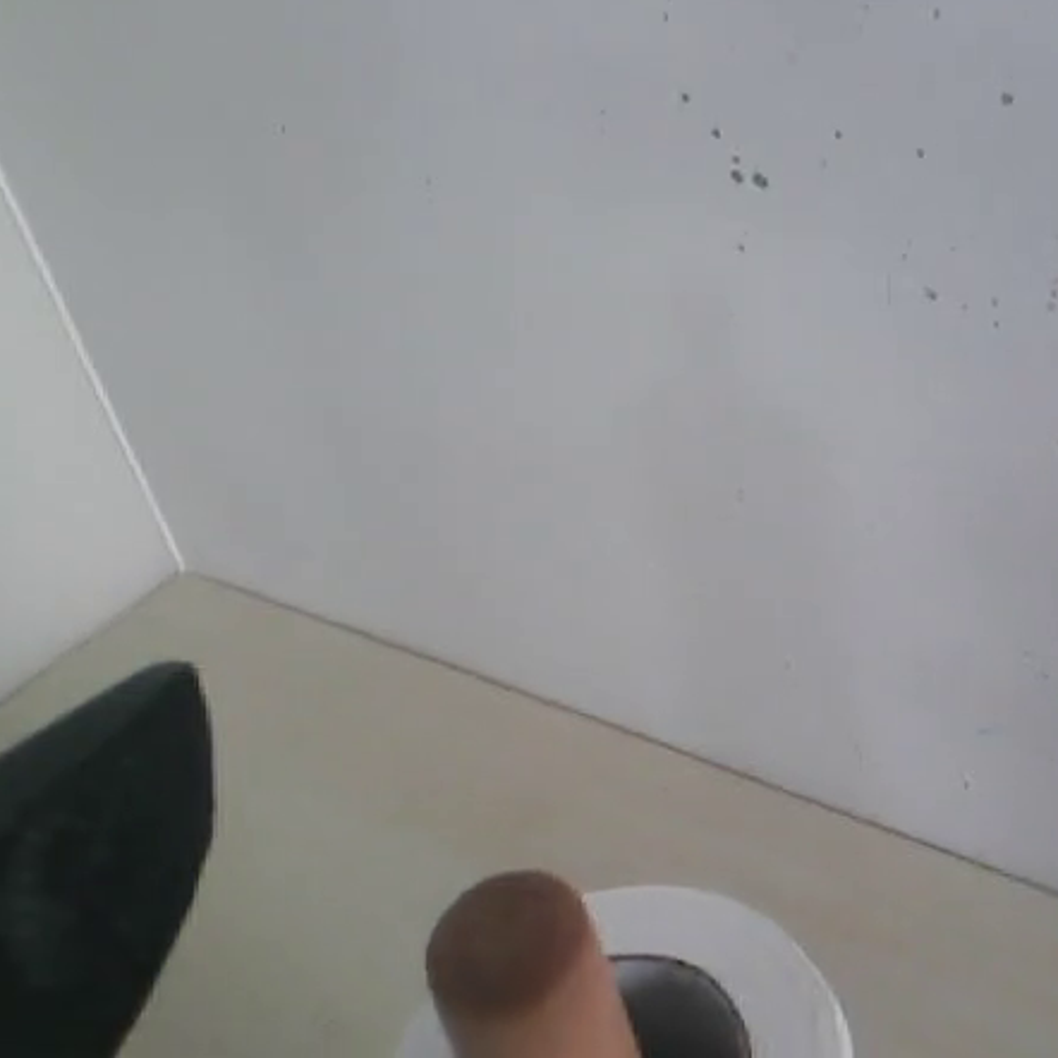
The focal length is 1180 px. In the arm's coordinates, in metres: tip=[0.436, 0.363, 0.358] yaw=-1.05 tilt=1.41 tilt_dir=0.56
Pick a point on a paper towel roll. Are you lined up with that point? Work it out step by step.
Paper towel roll: at (745, 996)
Where the gripper would land, going straight down: below the picture
Error right in the picture ≈ -0.013 m
Error up in the picture ≈ 0.048 m
Picture right, in the arm's axes = (cos(yaw), sin(yaw)) = (cos(-1.05), sin(-1.05)) = (0.498, -0.867)
Picture up, in the arm's axes = (-sin(yaw), cos(yaw)) = (0.867, 0.498)
Move = error right × picture right + error up × picture up = -0.013 × (0.498, -0.867) + 0.048 × (0.867, 0.498) = (0.035, 0.035) m
Target = tip + move = (0.436, 0.363) + (0.035, 0.035) = (0.471, 0.398) m
Length of the move = √(0.035² + 0.035²) = 0.049 m
Lined up (within 0.02 m)? 0.049 ≥ 0.02, so no
